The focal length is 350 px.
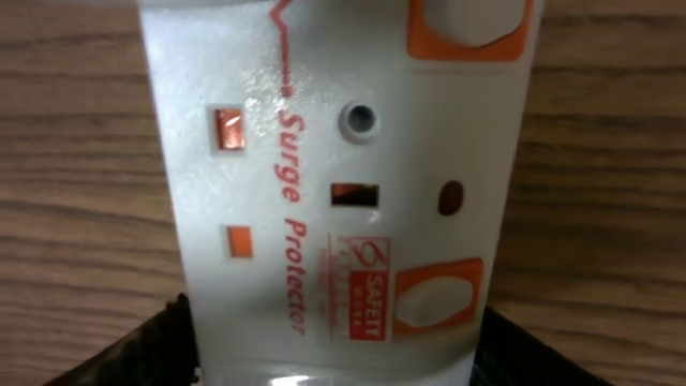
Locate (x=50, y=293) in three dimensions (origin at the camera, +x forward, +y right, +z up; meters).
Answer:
(0.113, -0.094, -0.033)

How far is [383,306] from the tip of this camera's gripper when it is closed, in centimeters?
3.2

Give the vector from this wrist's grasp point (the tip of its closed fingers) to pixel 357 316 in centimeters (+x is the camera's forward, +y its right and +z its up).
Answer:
(-2.7, 0.4, 1.0)

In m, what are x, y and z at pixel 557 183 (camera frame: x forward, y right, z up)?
(0.086, 0.054, 0.002)

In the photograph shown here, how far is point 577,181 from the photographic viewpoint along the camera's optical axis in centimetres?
8.5

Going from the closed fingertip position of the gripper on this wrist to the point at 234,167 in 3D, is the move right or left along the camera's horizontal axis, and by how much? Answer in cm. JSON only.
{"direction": "left", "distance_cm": 1.8}

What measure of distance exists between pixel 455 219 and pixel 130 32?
0.084 meters

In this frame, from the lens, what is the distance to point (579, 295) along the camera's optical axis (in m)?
0.096

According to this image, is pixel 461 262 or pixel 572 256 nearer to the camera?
pixel 461 262

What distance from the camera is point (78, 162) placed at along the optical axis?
0.311 ft

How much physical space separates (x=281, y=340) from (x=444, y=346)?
0.111ft

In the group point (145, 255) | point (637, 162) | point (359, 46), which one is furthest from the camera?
point (145, 255)

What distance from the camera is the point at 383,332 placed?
69mm

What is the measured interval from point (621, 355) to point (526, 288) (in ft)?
0.126

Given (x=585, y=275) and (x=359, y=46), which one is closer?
(x=359, y=46)

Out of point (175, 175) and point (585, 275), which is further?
point (585, 275)

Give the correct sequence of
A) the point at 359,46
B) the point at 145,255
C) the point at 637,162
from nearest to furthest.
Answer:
the point at 359,46 → the point at 637,162 → the point at 145,255

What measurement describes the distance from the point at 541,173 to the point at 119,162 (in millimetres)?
110

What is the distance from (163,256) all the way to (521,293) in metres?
0.105

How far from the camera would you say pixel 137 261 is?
10.5cm

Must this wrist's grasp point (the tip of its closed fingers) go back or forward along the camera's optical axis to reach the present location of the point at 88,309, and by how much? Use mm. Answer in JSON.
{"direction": "forward", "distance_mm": 19}

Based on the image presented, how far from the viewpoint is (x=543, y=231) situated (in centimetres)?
9.0

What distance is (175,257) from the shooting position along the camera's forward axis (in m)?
0.103

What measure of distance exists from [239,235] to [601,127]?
3.32 inches

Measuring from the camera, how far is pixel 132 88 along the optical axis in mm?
86

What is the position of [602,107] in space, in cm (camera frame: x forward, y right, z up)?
(7.9, 6.0, 1.9)

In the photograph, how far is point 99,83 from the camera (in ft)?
0.284
